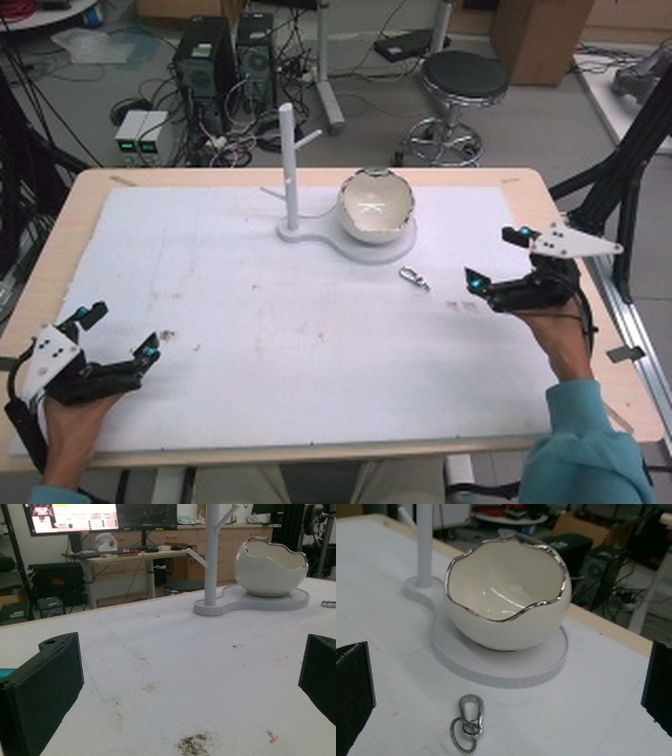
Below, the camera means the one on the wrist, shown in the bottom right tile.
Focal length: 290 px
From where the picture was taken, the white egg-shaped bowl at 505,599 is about 36 centimetres away.
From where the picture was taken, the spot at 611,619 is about 180 centimetres away.
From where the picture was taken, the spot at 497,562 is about 35 centimetres away.
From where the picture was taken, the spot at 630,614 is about 188 centimetres away.
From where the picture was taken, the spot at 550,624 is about 28 centimetres away.
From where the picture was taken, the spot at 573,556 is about 167 centimetres away.
